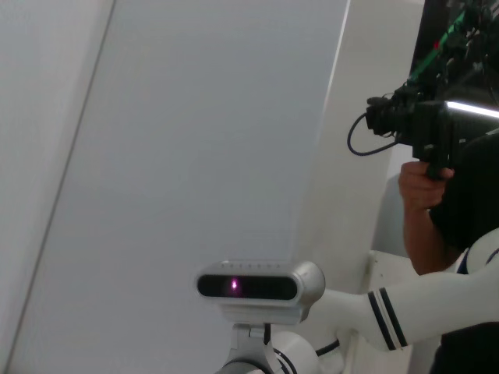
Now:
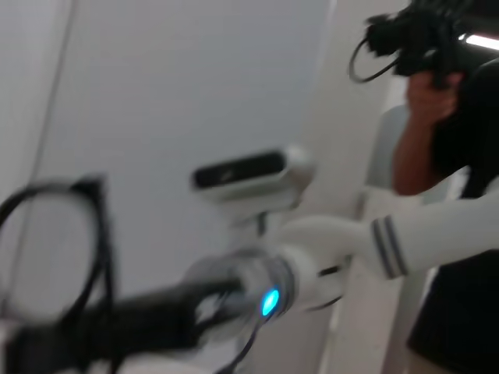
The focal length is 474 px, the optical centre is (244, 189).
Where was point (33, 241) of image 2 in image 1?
[40, 303]
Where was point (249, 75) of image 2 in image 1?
[252, 146]
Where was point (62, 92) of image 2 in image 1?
[77, 161]
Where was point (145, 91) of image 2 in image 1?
[154, 160]
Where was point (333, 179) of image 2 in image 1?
[338, 243]
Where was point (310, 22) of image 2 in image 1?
[309, 98]
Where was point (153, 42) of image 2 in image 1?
[163, 115]
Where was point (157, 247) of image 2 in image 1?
[161, 311]
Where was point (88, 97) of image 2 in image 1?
[101, 165]
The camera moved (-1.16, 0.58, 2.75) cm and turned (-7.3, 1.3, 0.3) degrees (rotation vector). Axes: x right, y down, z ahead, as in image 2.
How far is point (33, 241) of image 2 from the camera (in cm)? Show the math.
In image 1: (40, 303)
Lens distortion: small
Corrected for the turn = (40, 303) rotated by (7.3, -1.3, -0.3) degrees = (32, 243)
Parallax in y = 243 - 241 = 2 px, too small to triangulate
Estimated depth ≈ 71.9 cm
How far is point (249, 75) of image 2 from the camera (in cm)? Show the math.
In image 1: (252, 146)
Lens distortion: small
Corrected for the turn = (252, 146) rotated by (7.3, -1.3, -0.3) degrees = (241, 84)
Parallax in y = 84 - 75 = 9 px, too small to triangulate
Estimated depth ≈ 69.1 cm
